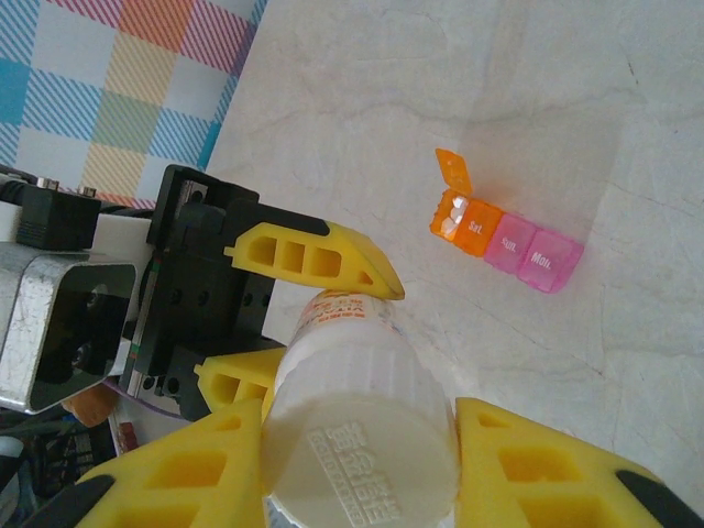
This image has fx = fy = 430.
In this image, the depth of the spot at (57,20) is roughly 0.559 metres.
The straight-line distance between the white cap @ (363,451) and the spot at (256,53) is 0.665 metres.
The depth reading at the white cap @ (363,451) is 0.081 metres.
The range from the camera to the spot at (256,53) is 0.632 metres.
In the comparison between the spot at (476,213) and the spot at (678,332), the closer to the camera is the spot at (678,332).
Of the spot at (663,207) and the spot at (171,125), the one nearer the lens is the spot at (663,207).
